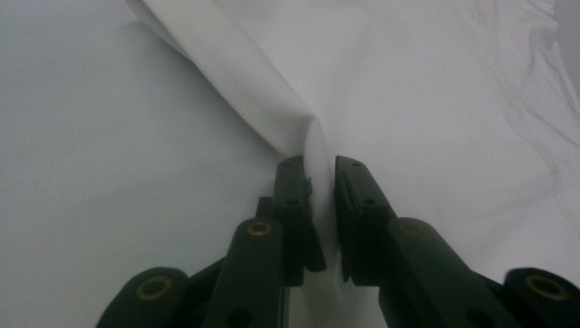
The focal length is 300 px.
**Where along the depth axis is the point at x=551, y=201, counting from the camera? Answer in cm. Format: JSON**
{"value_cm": 14.4}

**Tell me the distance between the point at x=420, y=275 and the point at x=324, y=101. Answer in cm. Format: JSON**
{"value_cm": 8.5}

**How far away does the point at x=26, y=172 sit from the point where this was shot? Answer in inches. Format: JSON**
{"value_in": 3.5}

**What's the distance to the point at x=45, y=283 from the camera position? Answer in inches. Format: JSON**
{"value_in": 3.3}

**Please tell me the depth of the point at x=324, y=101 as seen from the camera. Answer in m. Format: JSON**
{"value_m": 0.126}

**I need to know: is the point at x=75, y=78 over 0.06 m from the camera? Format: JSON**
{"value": true}

